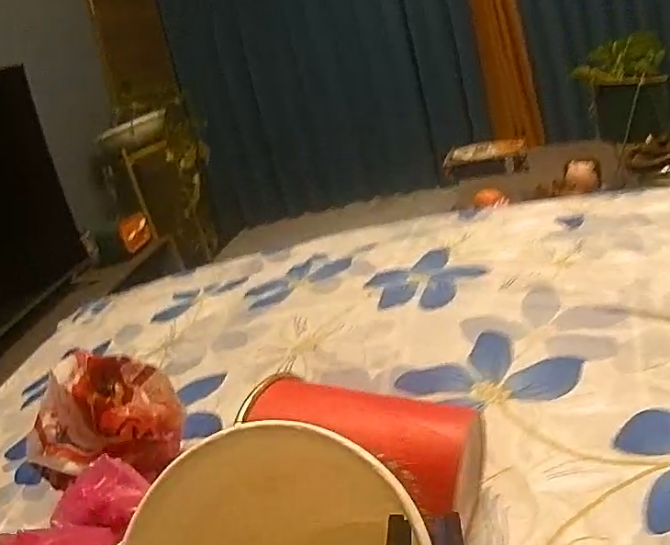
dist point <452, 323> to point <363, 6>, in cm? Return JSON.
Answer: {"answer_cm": 302.0}
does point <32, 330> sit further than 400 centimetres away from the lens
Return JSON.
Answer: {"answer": false}
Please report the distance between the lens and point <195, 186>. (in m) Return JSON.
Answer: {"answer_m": 2.443}
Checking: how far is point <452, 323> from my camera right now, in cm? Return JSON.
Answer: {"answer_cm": 36.7}
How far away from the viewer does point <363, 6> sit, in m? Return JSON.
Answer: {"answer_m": 2.963}
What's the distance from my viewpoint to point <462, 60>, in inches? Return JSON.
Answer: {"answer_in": 116.9}
